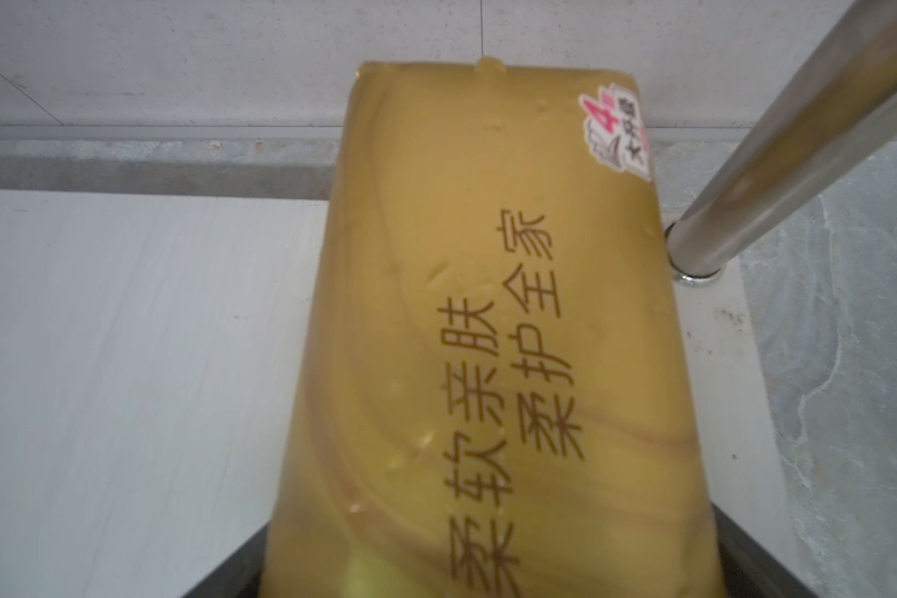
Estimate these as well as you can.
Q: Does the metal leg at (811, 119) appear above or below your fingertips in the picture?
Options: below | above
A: above
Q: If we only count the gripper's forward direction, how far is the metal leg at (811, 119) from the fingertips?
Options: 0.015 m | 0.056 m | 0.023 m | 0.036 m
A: 0.036 m
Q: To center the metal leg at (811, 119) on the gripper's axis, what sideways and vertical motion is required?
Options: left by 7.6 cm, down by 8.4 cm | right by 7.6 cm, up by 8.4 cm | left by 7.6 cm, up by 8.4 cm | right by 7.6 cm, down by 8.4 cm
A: right by 7.6 cm, up by 8.4 cm
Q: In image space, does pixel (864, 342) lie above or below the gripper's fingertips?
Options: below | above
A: above
